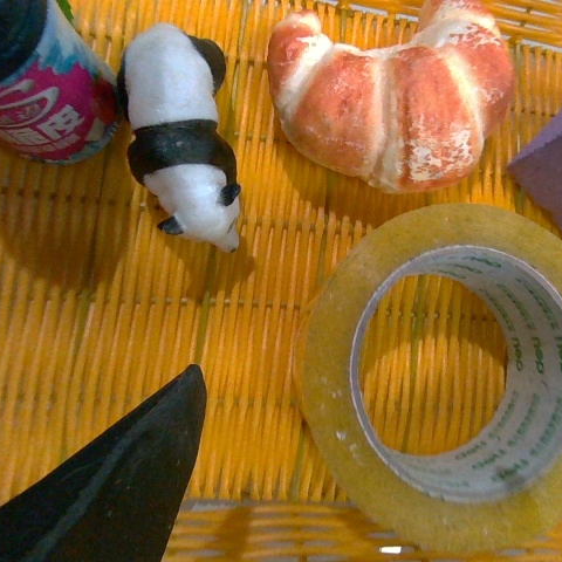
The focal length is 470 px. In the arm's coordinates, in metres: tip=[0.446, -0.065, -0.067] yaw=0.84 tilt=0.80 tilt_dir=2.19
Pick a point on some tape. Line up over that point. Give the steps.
Tape: at (488, 494)
Going straight down, the gripper lands at: (343, 390)
Error right in the picture ≈ 0.048 m
Error up in the picture ≈ -0.031 m
Picture right, in the arm's axes = (cos(yaw), sin(yaw)) = (cos(0.84), sin(0.84)) = (0.667, 0.745)
Picture up, in the arm's axes = (-sin(yaw), cos(yaw)) = (-0.745, 0.667)
Move = error right * picture right + error up * picture up = 0.048 * (0.667, 0.745) + (-0.031) * (-0.745, 0.667) = (0.055, 0.015) m
Target = tip + move = (0.446, -0.065) + (0.055, 0.015) = (0.501, -0.050) m
Distance to move = sqrt(0.055^2 + 0.015^2) = 0.057 m
Already lined up (within 0.02 m)? 0.057 >= 0.02, so no
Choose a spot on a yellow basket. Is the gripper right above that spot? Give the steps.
Yellow basket: at (95, 305)
Going straight down, the gripper lands at: (343, 390)
Error right in the picture ≈ -0.085 m
Error up in the picture ≈ 0.031 m
Picture right, in the arm's axes = (cos(yaw), sin(yaw)) = (cos(0.84), sin(0.84)) = (0.667, 0.745)
Picture up, in the arm's axes = (-sin(yaw), cos(yaw)) = (-0.745, 0.667)
Move = error right * picture right + error up * picture up = -0.085 * (0.667, 0.745) + 0.031 * (-0.745, 0.667) = (-0.080, -0.043) m
Target = tip + move = (0.446, -0.065) + (-0.080, -0.043) = (0.366, -0.108) m
Distance to move = sqrt((-0.080)^2 + (-0.043)^2) = 0.091 m
Lined up (within 0.02 m)? 0.091 >= 0.02, so no
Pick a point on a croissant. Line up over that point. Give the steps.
Croissant: at (399, 117)
Going straight down, the gripper lands at: (343, 390)
Error right in the picture ≈ 0.016 m
Error up in the picture ≈ 0.091 m
Picture right, in the arm's axes = (cos(yaw), sin(yaw)) = (cos(0.84), sin(0.84)) = (0.667, 0.745)
Picture up, in the arm's axes = (-sin(yaw), cos(yaw)) = (-0.745, 0.667)
Move = error right * picture right + error up * picture up = 0.016 * (0.667, 0.745) + 0.091 * (-0.745, 0.667) = (-0.057, 0.073) m
Target = tip + move = (0.446, -0.065) + (-0.057, 0.073) = (0.389, 0.008) m
Distance to move = sqrt((-0.057)^2 + 0.073^2) = 0.093 m
Already lined up (within 0.02 m)? 0.093 >= 0.02, so no
